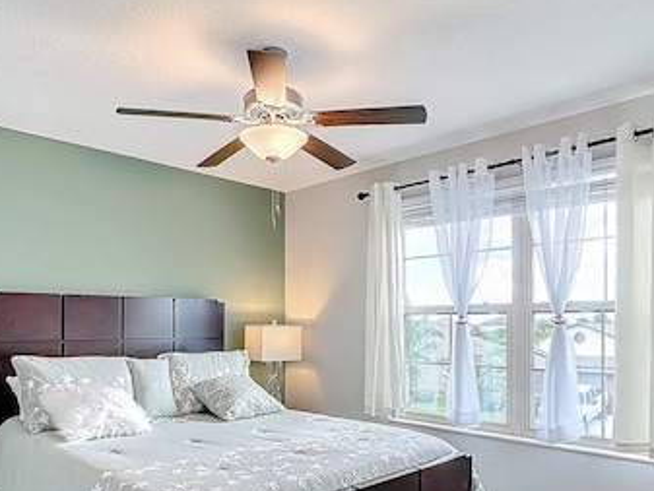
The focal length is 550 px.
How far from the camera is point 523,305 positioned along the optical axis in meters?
3.37

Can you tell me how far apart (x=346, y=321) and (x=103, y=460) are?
2.53 meters

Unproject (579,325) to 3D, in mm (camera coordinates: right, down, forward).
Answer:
(1418, 470, 3136)

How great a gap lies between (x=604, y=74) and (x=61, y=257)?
328cm

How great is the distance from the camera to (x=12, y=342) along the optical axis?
314 cm

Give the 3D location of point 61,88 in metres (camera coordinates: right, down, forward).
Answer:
(-1.36, -0.78, 2.87)

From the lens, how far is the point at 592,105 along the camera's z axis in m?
3.24

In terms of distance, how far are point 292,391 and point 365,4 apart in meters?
3.31

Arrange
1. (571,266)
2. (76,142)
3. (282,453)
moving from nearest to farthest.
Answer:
(282,453) → (571,266) → (76,142)

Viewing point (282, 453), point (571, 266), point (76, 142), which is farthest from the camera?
point (76, 142)

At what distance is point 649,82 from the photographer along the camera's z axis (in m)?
2.99

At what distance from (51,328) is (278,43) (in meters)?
2.21

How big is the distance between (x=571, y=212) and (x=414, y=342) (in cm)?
136

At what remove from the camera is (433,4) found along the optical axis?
227 centimetres

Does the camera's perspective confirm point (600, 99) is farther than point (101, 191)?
No

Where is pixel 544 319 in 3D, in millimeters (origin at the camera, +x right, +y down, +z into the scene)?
(1279, 457, 3279)

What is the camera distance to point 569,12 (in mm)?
2372

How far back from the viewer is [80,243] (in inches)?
143

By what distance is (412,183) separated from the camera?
4.02m

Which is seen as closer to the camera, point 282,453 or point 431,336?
point 282,453

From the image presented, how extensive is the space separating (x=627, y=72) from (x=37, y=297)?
136 inches

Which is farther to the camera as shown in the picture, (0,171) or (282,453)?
(0,171)

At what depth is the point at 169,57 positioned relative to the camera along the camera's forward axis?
8.46 ft
